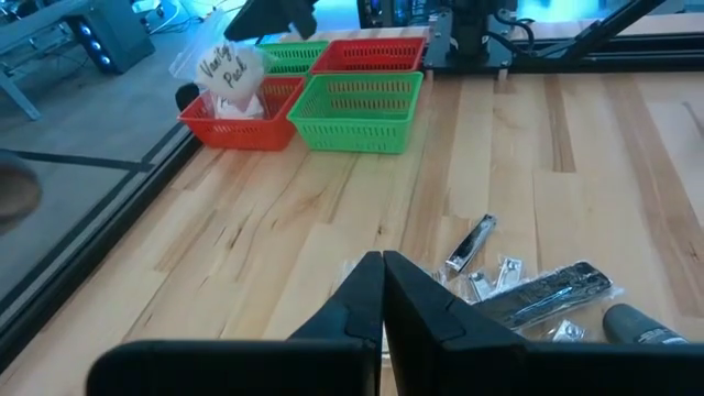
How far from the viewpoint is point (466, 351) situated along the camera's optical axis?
49 millimetres

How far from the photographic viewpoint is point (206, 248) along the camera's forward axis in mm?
385

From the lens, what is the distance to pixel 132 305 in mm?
348

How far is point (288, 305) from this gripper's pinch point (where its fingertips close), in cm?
23.5

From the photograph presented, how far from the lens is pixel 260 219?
401 millimetres

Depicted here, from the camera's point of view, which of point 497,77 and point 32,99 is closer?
point 497,77

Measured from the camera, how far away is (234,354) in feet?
0.111

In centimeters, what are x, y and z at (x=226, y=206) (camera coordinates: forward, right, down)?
(42.6, -15.4, 0.6)

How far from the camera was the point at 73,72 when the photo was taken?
3.267 meters

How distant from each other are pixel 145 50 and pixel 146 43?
0.205 ft

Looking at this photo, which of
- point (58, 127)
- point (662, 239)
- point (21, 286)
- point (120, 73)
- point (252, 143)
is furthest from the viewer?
point (120, 73)

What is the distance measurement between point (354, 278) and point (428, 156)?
365 mm

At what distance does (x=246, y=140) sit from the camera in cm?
48.2

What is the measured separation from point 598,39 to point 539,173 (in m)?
0.238

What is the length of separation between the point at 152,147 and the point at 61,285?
6.758ft

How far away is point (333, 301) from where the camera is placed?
71 millimetres

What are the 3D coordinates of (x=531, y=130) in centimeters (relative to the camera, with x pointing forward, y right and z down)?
(43.4, 21.7, -8.7)

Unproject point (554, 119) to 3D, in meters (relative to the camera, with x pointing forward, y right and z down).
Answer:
(0.442, 0.250, -0.103)

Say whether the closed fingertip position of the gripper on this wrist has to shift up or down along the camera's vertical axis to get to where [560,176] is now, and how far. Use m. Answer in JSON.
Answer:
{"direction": "up", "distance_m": 0.046}

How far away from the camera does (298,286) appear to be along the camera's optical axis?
13.12 inches

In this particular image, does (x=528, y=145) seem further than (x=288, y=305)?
Yes

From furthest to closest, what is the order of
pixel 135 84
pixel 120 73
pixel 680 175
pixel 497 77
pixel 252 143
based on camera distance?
1. pixel 120 73
2. pixel 135 84
3. pixel 497 77
4. pixel 252 143
5. pixel 680 175

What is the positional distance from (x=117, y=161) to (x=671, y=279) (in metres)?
2.486

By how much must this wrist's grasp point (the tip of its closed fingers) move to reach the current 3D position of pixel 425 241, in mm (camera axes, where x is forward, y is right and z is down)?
(236, 58, 20)

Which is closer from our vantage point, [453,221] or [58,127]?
[453,221]

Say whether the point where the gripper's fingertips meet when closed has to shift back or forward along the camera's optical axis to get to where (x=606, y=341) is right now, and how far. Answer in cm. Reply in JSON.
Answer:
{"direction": "forward", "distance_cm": 14.8}

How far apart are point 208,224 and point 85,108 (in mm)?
3048
